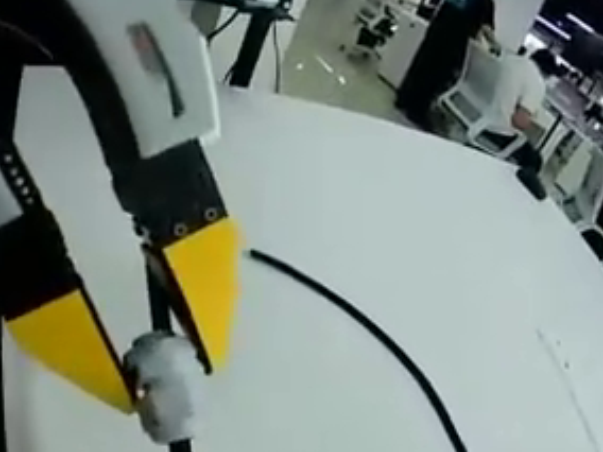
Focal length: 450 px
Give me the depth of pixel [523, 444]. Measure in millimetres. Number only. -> 347
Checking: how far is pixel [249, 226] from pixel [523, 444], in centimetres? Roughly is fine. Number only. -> 33
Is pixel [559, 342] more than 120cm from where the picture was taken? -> nope
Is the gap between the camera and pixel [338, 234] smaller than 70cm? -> yep
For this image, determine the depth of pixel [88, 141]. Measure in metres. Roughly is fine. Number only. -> 0.38
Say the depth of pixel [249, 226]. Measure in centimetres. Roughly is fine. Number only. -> 39
